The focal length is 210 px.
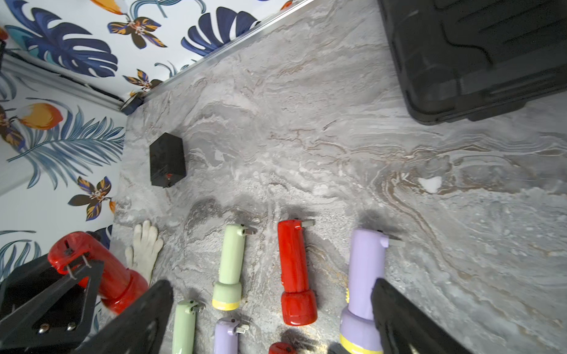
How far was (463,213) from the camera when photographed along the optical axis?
0.228m

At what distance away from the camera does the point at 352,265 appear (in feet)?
0.808

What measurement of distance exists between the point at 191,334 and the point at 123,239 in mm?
382

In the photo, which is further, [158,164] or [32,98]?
[32,98]

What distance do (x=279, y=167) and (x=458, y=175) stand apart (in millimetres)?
230

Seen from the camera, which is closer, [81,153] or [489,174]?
[489,174]

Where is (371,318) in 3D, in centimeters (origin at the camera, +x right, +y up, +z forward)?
(9.5, -14.3, 23.0)

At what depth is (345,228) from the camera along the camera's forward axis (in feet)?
0.935

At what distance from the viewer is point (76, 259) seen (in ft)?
0.642

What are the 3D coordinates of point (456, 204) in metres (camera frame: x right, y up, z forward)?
(0.186, -0.027, 0.232)

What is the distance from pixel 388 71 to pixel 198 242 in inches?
16.98

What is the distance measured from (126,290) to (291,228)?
21.8 cm

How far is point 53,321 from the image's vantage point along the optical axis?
0.197 metres

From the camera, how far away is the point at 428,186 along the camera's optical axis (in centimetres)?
24.7

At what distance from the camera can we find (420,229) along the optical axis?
0.245m

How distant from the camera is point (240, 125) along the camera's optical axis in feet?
1.347

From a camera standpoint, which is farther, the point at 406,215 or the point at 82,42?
the point at 82,42

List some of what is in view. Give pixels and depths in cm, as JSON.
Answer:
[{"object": "plug", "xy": [71, 264], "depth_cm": 19.2}]
